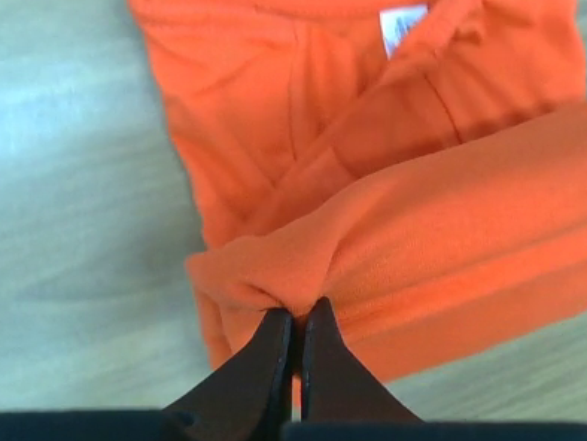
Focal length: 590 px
* **the spot at (392, 6) camera distance:** 276 mm
* **the spot at (149, 140) camera range:** 264 mm
* **range the spot at (91, 213) to the spot at (42, 221):** 20 mm
